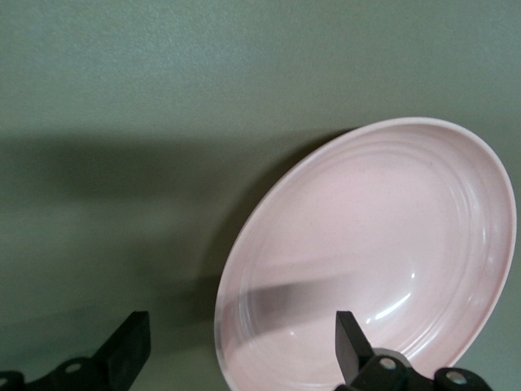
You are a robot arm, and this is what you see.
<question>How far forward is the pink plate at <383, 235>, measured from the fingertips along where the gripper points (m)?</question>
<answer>0.033</answer>
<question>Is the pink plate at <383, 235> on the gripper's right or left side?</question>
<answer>right</answer>
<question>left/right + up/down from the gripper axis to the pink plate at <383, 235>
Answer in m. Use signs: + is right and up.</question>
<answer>0.084, 0.037</answer>
